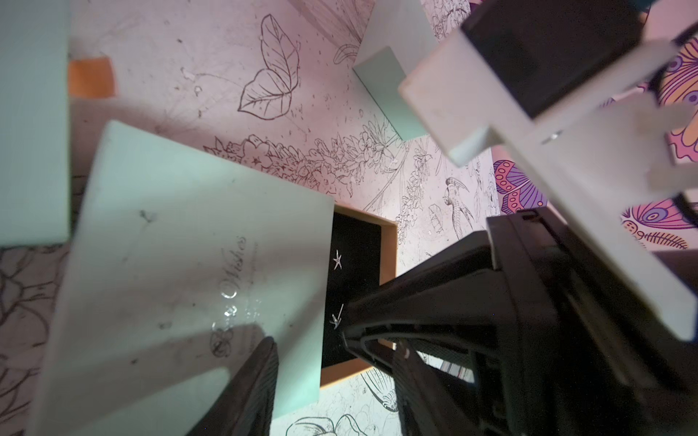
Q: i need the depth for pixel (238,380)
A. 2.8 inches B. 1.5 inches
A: A.
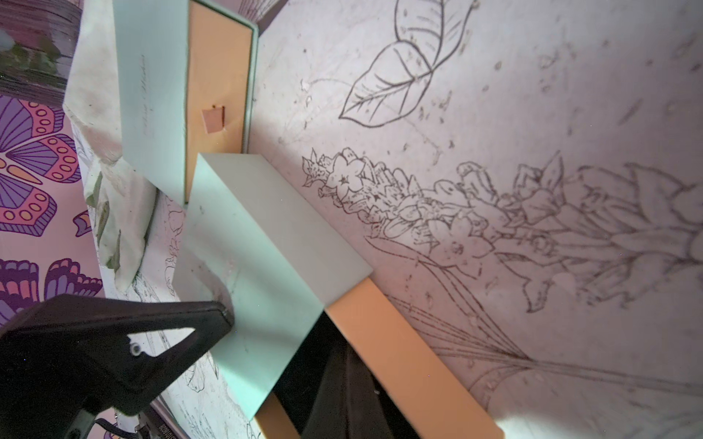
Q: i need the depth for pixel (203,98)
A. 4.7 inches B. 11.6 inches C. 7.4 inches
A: A.
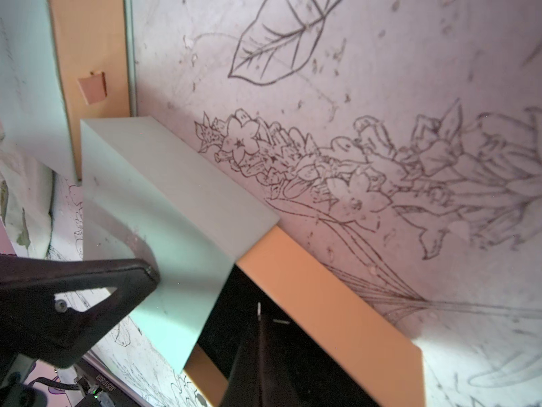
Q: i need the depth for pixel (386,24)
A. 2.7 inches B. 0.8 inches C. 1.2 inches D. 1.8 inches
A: A.
